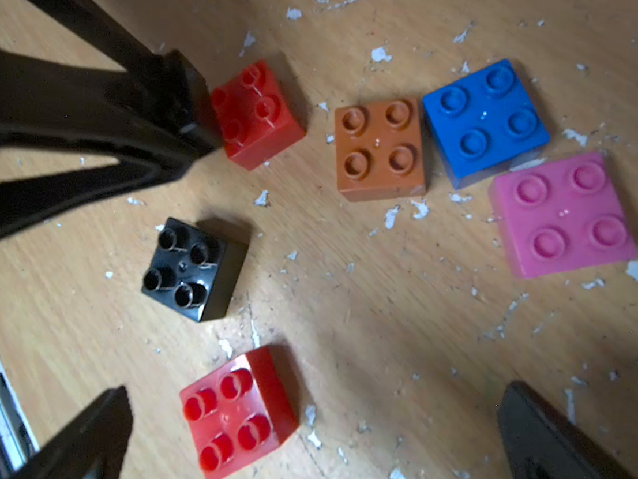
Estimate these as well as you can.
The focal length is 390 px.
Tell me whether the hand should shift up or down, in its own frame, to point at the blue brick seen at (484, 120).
Up

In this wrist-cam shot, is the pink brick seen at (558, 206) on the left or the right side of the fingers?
Right

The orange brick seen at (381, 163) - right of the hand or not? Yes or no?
Yes

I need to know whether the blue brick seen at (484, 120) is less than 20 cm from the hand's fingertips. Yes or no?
Yes

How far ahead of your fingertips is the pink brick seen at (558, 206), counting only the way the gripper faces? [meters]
Roughly 0.043 m

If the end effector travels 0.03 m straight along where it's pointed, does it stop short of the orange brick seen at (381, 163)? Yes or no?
Yes

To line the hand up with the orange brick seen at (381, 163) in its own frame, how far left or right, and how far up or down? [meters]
0.026 m to the right and 0.032 m up

